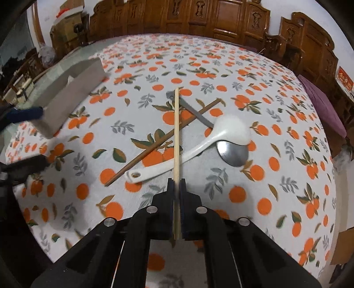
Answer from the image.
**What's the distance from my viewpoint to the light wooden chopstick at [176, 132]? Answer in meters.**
approx. 0.160 m

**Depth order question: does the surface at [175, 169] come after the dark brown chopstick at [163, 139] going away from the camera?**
no

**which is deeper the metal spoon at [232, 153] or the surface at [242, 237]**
the metal spoon at [232, 153]

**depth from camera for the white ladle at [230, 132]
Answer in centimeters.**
approx. 15.2 cm

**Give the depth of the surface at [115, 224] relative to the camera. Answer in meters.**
approx. 0.064 m

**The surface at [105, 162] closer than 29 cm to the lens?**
yes

